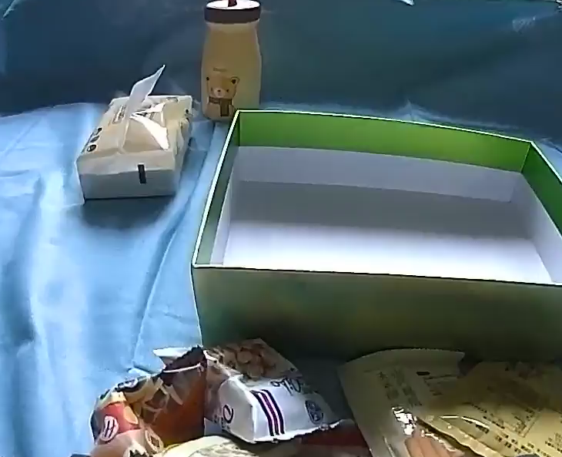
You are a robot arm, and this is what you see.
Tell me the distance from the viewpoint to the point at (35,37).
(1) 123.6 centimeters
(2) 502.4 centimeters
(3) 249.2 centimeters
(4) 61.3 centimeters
(4) 61.3 centimeters
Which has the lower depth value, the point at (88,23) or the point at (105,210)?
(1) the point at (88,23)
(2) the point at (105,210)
(2) the point at (105,210)
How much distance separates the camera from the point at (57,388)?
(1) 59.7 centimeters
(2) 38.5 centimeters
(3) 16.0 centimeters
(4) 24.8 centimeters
(4) 24.8 centimeters
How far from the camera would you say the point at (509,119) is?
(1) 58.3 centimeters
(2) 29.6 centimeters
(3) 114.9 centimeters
(1) 58.3 centimeters
